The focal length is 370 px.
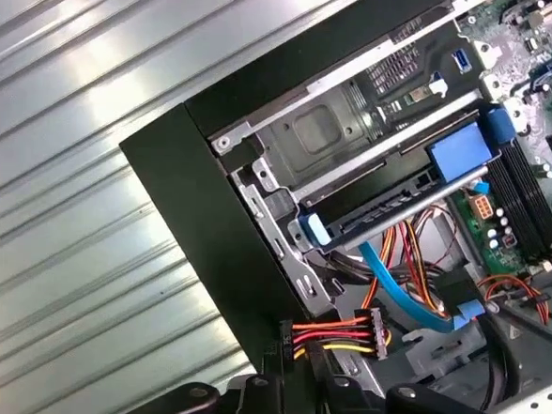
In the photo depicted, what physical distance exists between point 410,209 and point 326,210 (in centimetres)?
4.6

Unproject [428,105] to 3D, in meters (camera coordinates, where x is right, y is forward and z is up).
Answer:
(0.100, 0.246, 0.067)

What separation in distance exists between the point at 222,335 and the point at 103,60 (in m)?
0.28

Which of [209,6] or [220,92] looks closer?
[220,92]

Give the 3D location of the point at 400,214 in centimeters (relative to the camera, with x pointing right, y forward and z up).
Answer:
(6.6, 20.0, -0.4)

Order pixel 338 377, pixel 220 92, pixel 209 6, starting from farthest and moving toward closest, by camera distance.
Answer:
pixel 209 6, pixel 220 92, pixel 338 377

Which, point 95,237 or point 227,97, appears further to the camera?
point 95,237

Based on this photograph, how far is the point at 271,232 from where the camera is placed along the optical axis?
179 mm

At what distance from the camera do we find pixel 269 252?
0.18 metres

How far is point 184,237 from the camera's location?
17.4 cm

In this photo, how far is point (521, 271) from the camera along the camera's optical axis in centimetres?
34.1

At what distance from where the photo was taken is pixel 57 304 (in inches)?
13.84

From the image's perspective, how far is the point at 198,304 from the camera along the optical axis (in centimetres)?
35.5

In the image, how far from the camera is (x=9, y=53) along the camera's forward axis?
331mm

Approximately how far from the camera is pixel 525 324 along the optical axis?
289 mm

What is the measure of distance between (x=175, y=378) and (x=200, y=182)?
267 mm

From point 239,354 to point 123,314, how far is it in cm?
11.9

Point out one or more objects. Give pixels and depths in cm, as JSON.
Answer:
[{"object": "black connector", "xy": [377, 331], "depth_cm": 17.8}, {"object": "smaller blue clip", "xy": [314, 228], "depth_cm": 18.5}, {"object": "disk", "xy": [383, 217], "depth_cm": 20.2}]
